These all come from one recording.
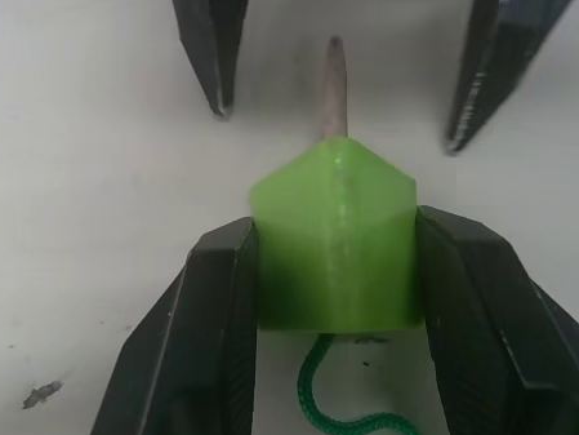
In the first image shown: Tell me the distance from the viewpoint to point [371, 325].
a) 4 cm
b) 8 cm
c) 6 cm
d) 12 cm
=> b
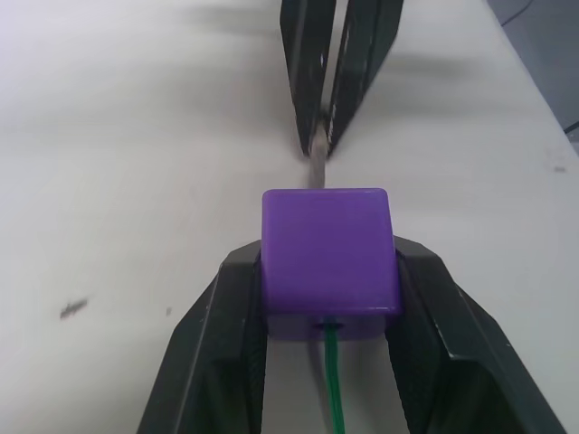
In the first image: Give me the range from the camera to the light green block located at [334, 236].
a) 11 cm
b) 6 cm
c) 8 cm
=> c
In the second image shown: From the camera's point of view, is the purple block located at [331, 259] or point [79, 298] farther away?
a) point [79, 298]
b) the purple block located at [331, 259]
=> a
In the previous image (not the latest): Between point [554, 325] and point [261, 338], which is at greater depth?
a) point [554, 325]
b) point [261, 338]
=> b
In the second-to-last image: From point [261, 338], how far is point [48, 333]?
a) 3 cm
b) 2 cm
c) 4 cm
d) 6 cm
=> c
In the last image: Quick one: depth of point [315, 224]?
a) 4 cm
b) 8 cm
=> b
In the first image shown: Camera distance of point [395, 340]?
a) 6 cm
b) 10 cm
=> b
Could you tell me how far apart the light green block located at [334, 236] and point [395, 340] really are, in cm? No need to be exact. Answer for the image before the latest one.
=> 3 cm
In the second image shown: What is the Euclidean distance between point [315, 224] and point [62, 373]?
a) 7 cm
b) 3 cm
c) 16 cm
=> a
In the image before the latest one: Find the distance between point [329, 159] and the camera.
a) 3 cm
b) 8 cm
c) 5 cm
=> b
